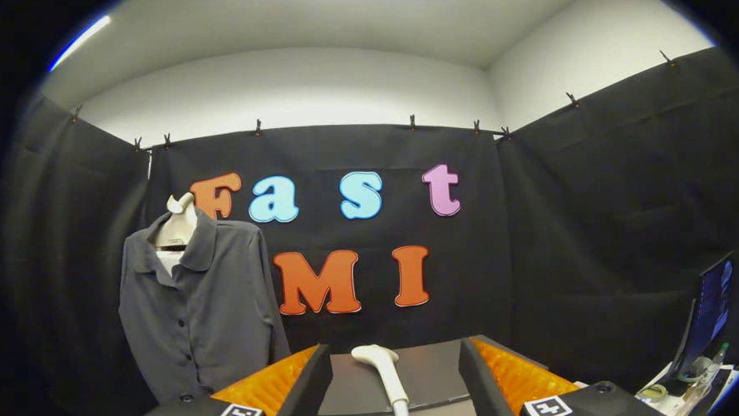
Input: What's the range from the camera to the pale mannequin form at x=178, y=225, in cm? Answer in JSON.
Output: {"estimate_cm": 56.1}
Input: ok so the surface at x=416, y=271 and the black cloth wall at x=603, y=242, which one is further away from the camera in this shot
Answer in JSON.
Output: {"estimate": "surface at x=416, y=271"}
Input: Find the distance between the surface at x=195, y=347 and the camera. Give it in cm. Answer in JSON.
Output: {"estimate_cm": 43.8}
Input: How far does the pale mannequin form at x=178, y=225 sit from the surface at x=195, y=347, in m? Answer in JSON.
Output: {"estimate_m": 0.347}
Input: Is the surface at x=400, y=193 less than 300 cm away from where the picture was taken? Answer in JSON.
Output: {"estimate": true}
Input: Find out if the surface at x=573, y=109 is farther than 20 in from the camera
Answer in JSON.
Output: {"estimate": true}
